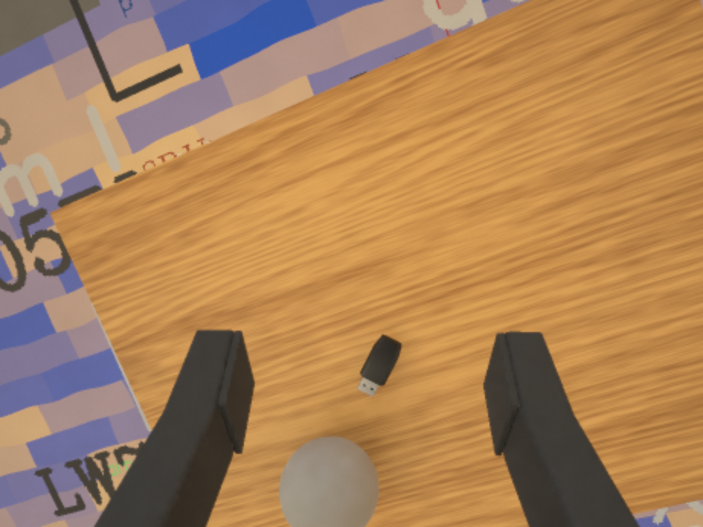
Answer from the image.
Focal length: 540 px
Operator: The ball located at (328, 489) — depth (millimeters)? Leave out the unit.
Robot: 216
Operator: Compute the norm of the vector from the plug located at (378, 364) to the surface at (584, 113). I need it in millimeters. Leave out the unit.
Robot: 131
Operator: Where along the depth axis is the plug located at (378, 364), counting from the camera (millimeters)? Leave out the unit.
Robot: 237
